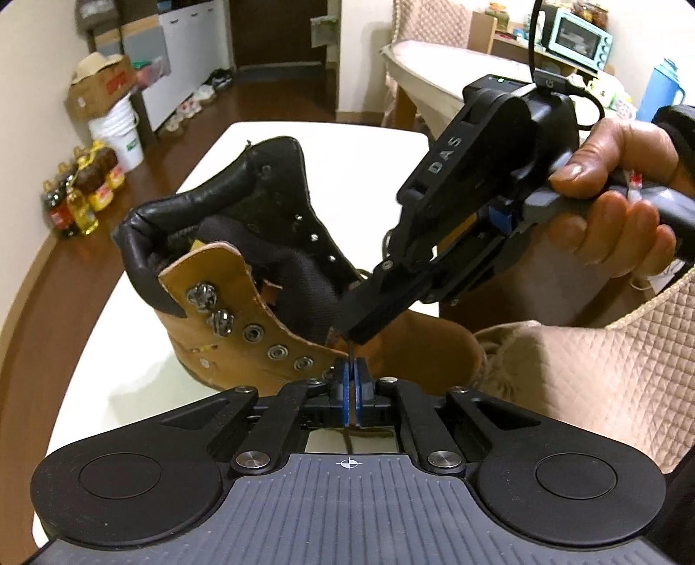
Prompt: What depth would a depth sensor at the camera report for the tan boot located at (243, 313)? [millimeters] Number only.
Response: 166

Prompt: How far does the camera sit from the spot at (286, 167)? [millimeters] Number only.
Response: 207

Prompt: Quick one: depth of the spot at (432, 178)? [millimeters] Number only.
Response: 138

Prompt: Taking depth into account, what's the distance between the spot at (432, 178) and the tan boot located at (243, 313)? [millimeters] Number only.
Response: 116

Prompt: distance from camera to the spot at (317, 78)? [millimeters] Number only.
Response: 2434

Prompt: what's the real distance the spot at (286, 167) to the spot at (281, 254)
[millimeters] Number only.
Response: 61

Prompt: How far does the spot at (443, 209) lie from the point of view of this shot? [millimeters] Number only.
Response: 146

